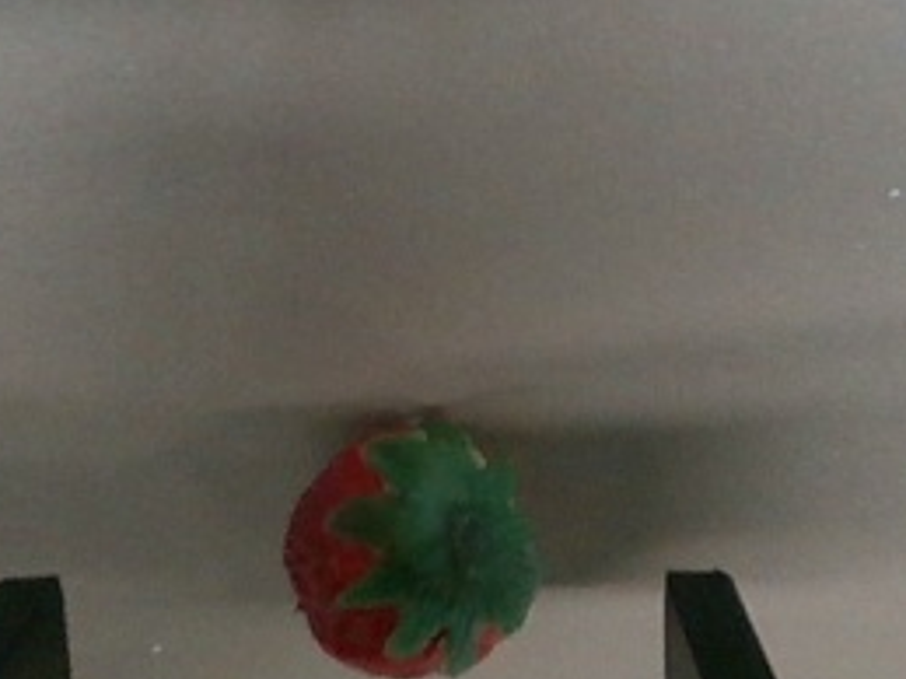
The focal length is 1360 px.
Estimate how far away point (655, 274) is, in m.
0.16
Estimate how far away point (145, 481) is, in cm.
17.9
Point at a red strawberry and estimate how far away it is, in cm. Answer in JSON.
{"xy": [407, 554], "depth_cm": 15.6}
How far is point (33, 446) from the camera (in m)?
0.18
